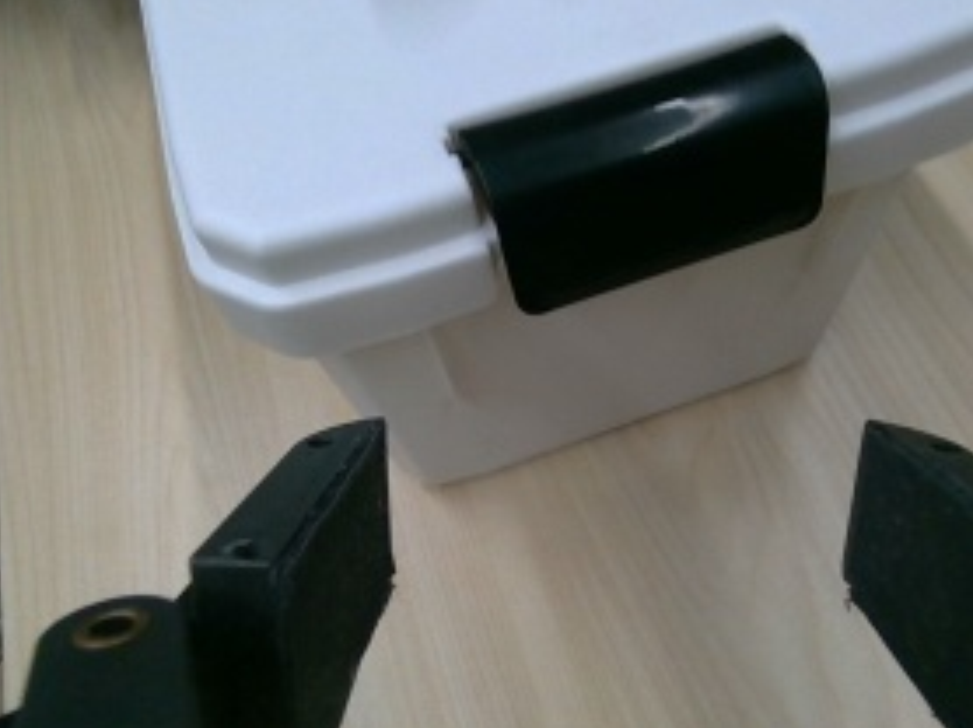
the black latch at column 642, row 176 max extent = 6.7 cm
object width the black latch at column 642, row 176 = 3.6 cm
